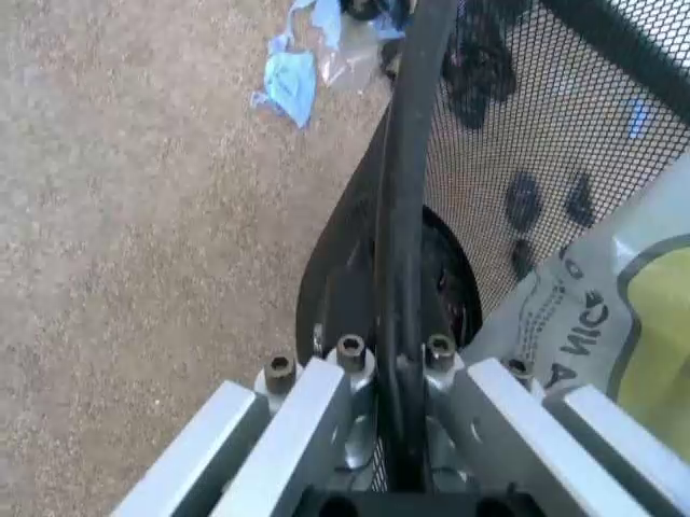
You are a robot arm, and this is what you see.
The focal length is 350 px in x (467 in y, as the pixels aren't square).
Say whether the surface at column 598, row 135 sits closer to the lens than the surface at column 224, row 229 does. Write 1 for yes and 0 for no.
0
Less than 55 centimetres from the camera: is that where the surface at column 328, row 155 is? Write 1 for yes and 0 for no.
1
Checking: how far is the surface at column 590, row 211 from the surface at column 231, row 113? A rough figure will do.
Roughly 50 centimetres
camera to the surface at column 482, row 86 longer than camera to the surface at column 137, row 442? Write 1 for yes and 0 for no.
1
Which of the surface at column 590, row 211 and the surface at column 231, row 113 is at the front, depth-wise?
The surface at column 231, row 113
